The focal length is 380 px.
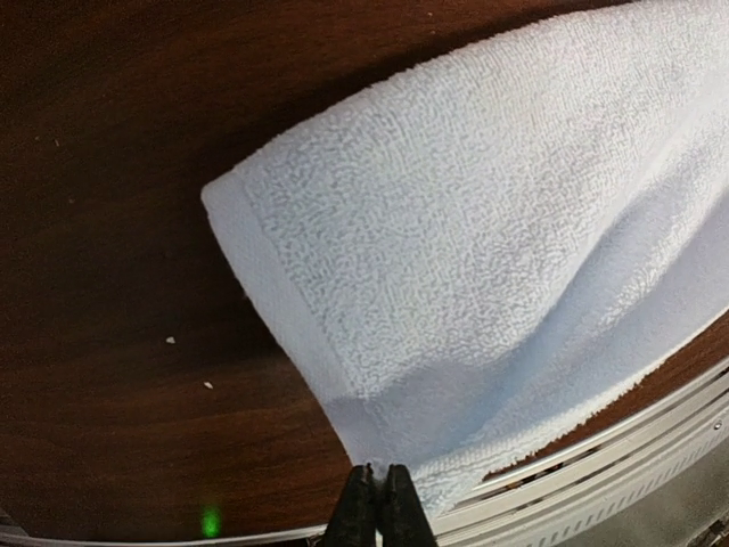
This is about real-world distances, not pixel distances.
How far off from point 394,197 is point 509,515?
0.210 metres

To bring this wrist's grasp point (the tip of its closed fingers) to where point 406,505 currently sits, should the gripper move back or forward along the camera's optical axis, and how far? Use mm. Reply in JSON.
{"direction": "back", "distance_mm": 21}

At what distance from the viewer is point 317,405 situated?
0.469ft

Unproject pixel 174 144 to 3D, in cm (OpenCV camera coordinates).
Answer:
(-6.0, -4.3, 10.0)

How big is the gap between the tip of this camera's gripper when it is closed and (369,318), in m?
0.049

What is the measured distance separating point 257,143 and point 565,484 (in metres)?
0.250

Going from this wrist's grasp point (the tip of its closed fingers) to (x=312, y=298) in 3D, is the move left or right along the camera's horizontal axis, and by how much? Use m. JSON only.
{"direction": "left", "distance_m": 0.019}

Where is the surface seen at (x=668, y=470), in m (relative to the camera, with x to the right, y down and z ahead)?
(0.255, 0.160, 0.238)

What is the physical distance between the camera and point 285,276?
0.108 m

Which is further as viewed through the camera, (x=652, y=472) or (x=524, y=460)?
(x=652, y=472)

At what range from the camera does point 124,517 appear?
0.153 meters

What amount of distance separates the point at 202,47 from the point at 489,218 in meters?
0.102

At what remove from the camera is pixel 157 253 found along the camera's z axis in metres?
0.111

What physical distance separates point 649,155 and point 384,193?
0.350ft

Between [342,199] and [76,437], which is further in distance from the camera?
[76,437]

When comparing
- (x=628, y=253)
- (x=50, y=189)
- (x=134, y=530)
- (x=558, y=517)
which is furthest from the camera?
(x=558, y=517)

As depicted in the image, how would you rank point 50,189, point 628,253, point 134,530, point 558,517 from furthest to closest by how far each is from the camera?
point 558,517, point 134,530, point 628,253, point 50,189

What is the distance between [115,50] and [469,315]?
5.59 inches

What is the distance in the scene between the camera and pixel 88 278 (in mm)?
108

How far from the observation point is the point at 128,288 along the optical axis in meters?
0.113

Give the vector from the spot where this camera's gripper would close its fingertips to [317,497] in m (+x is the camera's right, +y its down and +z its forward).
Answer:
(-0.028, 0.049, 0.071)

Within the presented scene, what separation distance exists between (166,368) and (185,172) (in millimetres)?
72

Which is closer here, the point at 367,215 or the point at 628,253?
the point at 367,215

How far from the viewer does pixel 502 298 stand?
121mm

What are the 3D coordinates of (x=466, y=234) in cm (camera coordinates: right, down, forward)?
(2.8, -1.5, 11.4)

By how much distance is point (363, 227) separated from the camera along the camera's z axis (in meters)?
0.108

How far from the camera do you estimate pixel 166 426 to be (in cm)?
13.5
